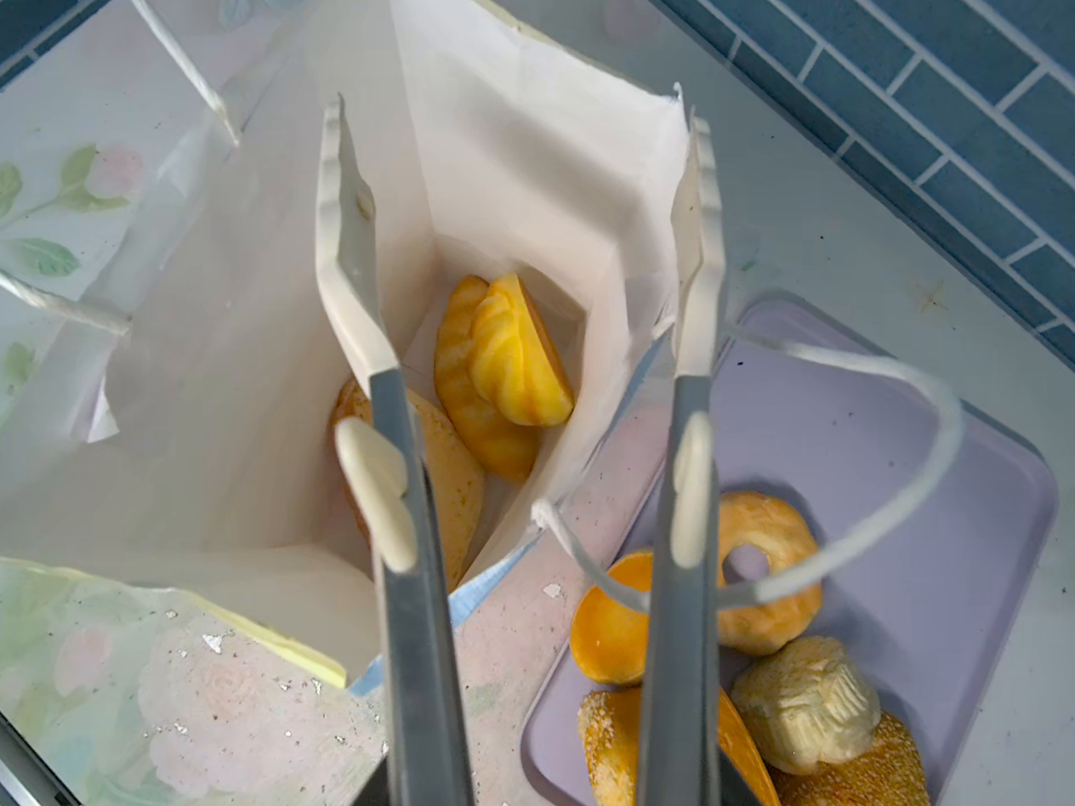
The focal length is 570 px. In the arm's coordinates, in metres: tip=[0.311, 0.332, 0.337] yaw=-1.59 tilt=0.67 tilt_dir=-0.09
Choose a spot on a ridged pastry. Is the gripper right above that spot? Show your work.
Ridged pastry: at (509, 365)
Going straight down, the gripper lands at: (513, 622)
Error right in the picture ~ -0.004 m
Error up in the picture ~ 0.138 m
Picture right, in the arm's axes = (cos(yaw), sin(yaw)) = (cos(-1.59), sin(-1.59)) = (-0.019, -1.000)
Picture up, in the arm's axes = (-sin(yaw), cos(yaw)) = (1.000, -0.019)
Move = error right * picture right + error up * picture up = -0.004 * (-0.019, -1.000) + 0.138 * (1.000, -0.019) = (0.138, 0.001) m
Goal = tip + move = (0.311, 0.332) + (0.138, 0.001) = (0.449, 0.333) m
Length of the move = sqrt(0.138**2 + 0.001**2) = 0.138 m
Lined up (within 0.02 m)? 0.138 >= 0.02, so no
